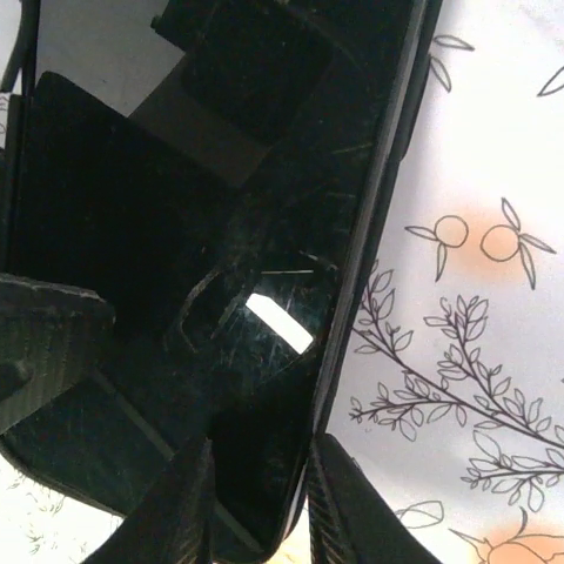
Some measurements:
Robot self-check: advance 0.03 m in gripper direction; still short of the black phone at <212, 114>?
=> no
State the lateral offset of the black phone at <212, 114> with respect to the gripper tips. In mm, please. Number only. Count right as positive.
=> -10
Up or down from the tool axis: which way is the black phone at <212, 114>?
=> up
